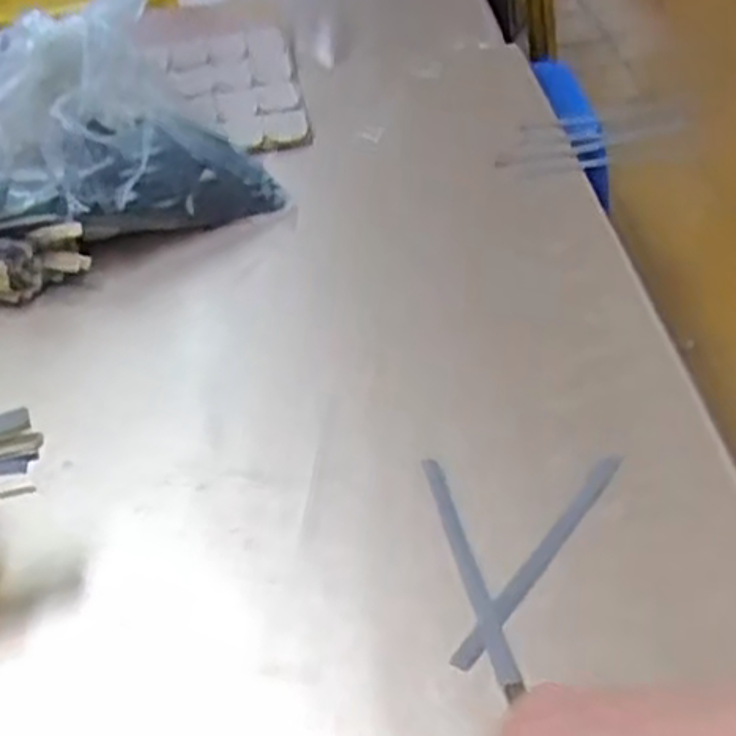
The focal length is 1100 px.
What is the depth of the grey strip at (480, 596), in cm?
46.6
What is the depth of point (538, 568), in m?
0.47
